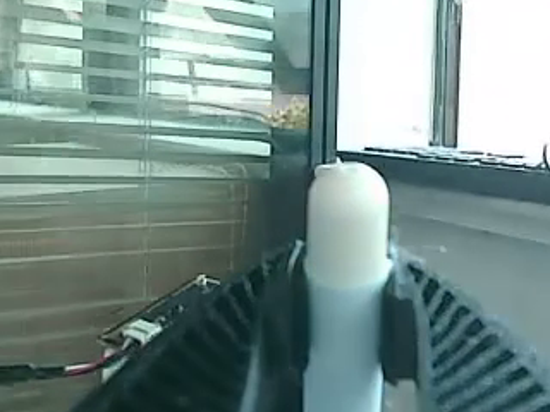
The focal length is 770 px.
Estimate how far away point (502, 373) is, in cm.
9.9
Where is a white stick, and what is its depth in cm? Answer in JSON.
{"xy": [349, 199], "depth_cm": 12.4}
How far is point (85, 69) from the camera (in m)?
0.710
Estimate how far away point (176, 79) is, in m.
0.763
